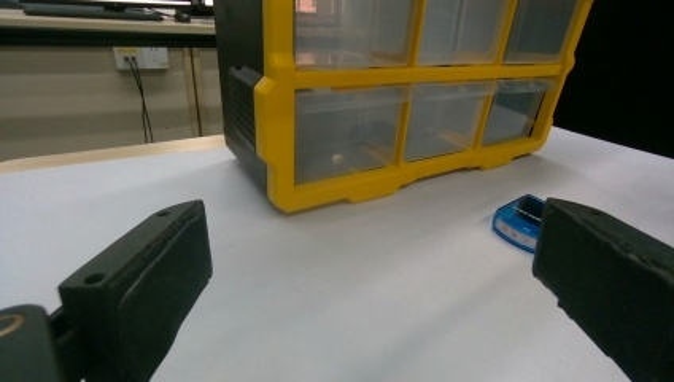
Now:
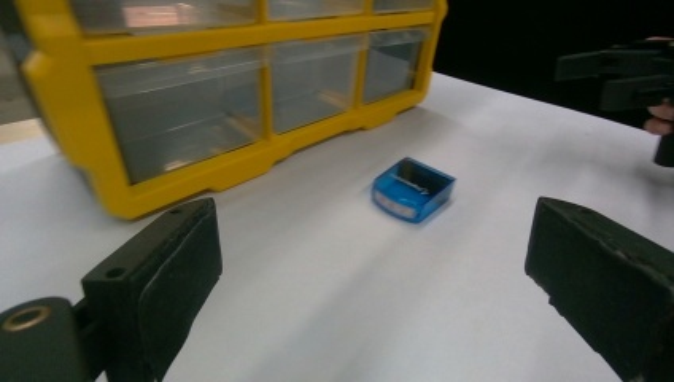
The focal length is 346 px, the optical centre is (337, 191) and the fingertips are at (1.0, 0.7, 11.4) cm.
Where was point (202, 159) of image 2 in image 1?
[344, 174]
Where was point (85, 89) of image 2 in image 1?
[287, 105]
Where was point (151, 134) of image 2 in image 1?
[311, 149]
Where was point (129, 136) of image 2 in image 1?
[300, 147]
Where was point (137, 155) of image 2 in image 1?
[301, 163]
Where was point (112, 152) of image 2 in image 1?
[290, 155]
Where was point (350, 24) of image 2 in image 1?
[482, 72]
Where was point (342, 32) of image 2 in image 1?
[474, 78]
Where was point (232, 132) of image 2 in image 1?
[367, 157]
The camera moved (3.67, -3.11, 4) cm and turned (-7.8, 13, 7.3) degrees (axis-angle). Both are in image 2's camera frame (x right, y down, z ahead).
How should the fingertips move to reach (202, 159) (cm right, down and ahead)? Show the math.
In image 1: (344, 174)
Lens distortion: small
Without the rotation = (344, 174) rotated by (7.8, -13, -7.3) degrees = (259, 130)
Disparity in x = 259 − 202 = 57 px
Pixels from centre = 259 − 337 = -78 px
Depth = (focal length × move right − pixels from centre × move ahead) / disparity = (346 × 3.67 − (-78) × 4) / 57 = (1269.82 − (-312)) / 57 = 1581.82 / 57 = 27.8 cm
Right of the camera = (x − centre x) × depth / focal length = (202 − 337) × 27.8 / 346 = -10.8 cm
Down from the camera = (y − centre y) × depth / focal length = (159 − 191) × 27.8 / 346 = -2.6 cm
From the fingertips = (right, down, depth) − fingertips = (-10.8, -2.6, 27.8) − (1.0, 0.7, 11.4) = (-11.8, -3.3, 16.4) cm
Between the fingers? no
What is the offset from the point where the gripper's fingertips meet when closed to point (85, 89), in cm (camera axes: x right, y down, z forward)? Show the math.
In image 1: (287, 105)
Lens distortion: small
Without the rotation = (287, 105) rotated by (7.8, -13, -7.3) degrees = (183, 58)
Disparity in x = 183 − 85 = 98 px
Pixels from centre = 183 − 337 = -154 px
Depth = (focal length × move right − pixels from centre × move ahead) / disparity = (346 × 3.67 − (-154) × 4) / 98 = (1269.82 − (-616)) / 98 = 1885.82 / 98 = 19.2 cm
Right of the camera = (x − centre x) × depth / focal length = (85 − 337) × 19.2 / 346 = -14.0 cm
Down from the camera = (y − centre y) × depth / focal length = (89 − 191) × 19.2 / 346 = -5.7 cm
From the fingertips = (right, down, depth) − fingertips = (-14.0, -5.7, 19.2) − (1.0, 0.7, 11.4) = (-15.0, -6.4, 7.8) cm
Between the fingers? no
